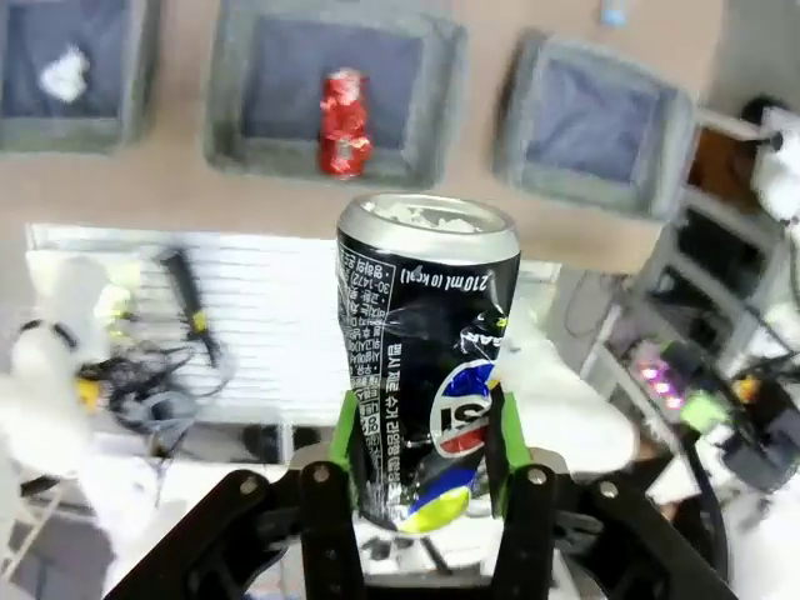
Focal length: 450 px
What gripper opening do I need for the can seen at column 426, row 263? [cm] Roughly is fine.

About 4 centimetres

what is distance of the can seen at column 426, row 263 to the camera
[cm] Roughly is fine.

About 10 centimetres

